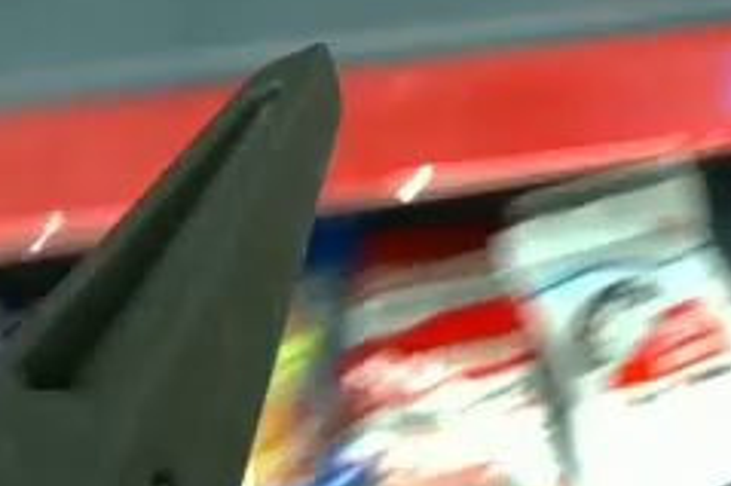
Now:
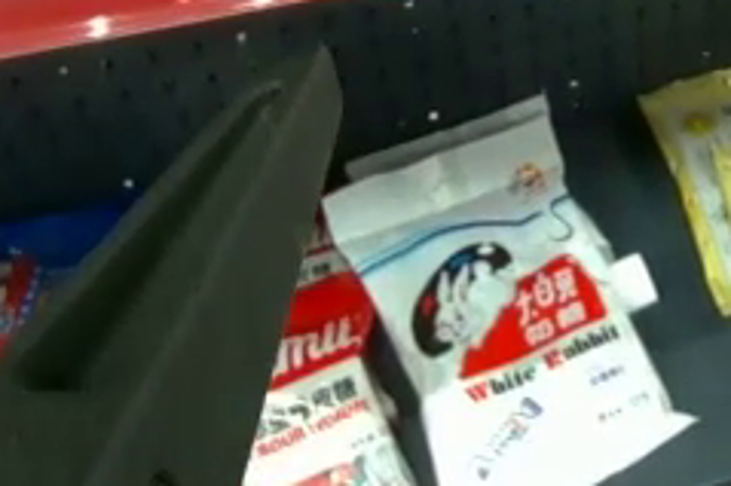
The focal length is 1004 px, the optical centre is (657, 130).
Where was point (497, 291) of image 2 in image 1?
[640, 321]
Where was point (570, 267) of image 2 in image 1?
[702, 305]
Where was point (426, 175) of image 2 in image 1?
[588, 216]
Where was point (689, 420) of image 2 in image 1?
out of view
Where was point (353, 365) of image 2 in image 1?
[530, 368]
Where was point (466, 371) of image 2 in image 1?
[612, 384]
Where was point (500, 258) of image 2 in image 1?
[644, 292]
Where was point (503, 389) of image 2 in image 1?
[639, 403]
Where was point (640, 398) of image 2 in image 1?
out of view
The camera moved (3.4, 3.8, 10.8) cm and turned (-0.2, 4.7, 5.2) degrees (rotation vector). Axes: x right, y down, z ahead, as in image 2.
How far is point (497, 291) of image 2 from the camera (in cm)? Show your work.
Same point in image 1: (640, 321)
Lens distortion: small
With the camera's turn undone = (640, 321) rotated by (0.2, -4.7, -5.2) degrees = (575, 323)
Parallax in x = 575 - 497 = 78 px
Pixels from centre = 575 - 657 = -82 px
Depth = (focal length * move right - pixels from centre * move ahead) / parallax = (1004 * 3.4 - (-82) * 10.8) / 78 = (3413.6 - (-885.6)) / 78 = 4299.2 / 78 = 55.1 cm
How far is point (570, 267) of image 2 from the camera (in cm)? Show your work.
Same point in image 1: (702, 305)
Lens distortion: small
With the camera's turn undone = (702, 305) rotated by (0.2, -4.7, -5.2) degrees = (635, 300)
Parallax in x = 635 - 570 = 65 px
Pixels from centre = 635 - 657 = -22 px
Depth = (focal length * move right - pixels from centre * move ahead) / parallax = (1004 * 3.4 - (-22) * 10.8) / 65 = (3413.6 - (-237.6)) / 65 = 3651.2 / 65 = 56.2 cm
